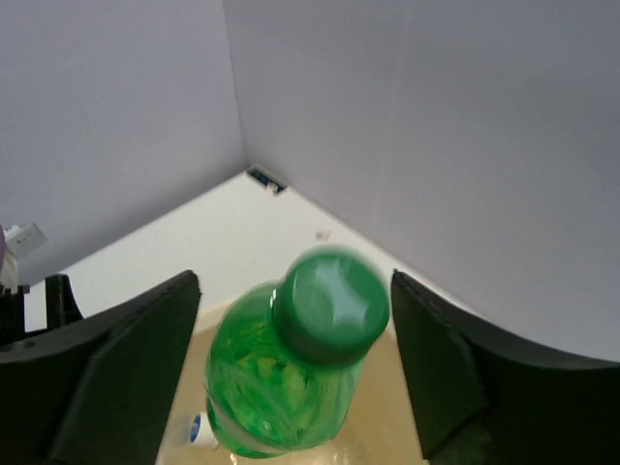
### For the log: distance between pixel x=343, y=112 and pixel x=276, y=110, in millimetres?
Around 178 mm.

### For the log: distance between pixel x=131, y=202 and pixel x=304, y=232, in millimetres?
Around 351 mm.

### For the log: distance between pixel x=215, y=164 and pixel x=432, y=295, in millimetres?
Around 795 mm.

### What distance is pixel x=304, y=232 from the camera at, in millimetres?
Maybe 731 mm.

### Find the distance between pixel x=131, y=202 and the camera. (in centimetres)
Looks like 75.1 cm.

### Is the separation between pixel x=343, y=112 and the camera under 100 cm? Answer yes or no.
Yes.

